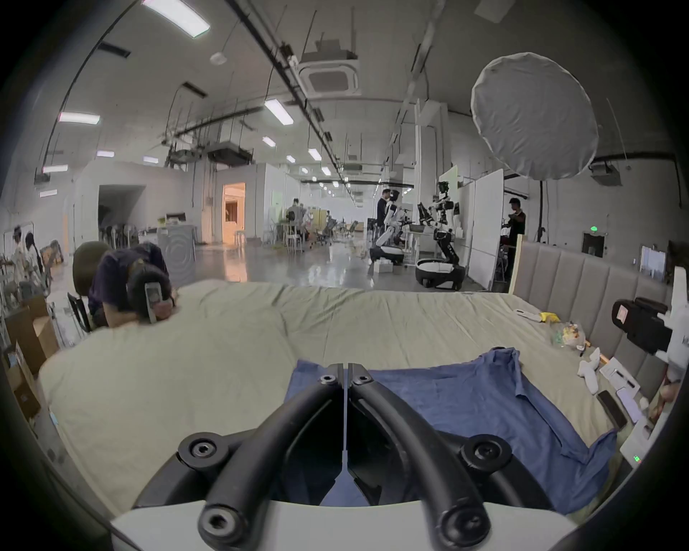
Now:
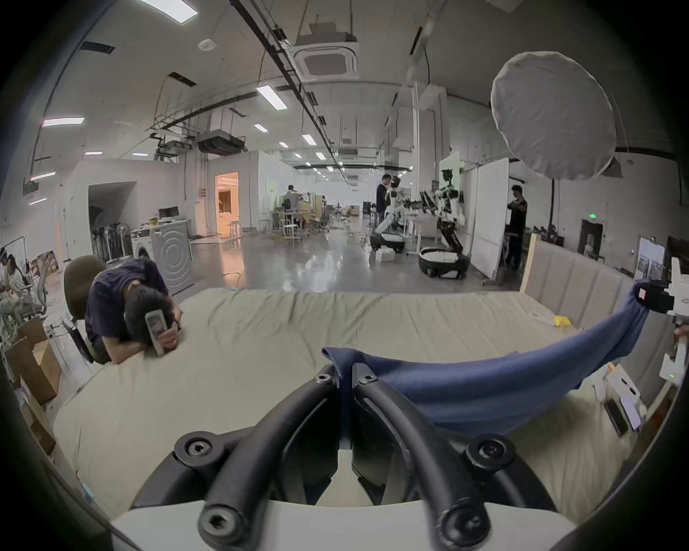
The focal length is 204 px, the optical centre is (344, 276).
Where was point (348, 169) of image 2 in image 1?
[354, 185]
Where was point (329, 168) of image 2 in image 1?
[335, 183]
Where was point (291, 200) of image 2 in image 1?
[295, 212]
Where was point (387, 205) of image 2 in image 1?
[385, 217]
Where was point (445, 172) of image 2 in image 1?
[441, 184]
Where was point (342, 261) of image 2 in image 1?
[344, 273]
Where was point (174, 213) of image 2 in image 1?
[181, 218]
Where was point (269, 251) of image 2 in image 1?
[272, 260]
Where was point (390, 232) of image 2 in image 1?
[391, 246]
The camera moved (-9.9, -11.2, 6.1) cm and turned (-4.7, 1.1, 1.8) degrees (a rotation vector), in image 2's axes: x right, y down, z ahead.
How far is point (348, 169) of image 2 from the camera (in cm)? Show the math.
Same point in image 1: (354, 185)
Lens distortion: too large to triangulate
Estimated depth ≈ 652.3 cm
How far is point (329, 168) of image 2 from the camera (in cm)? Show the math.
Same point in image 1: (335, 183)
Lens distortion: too large to triangulate
Estimated depth ≈ 655.3 cm
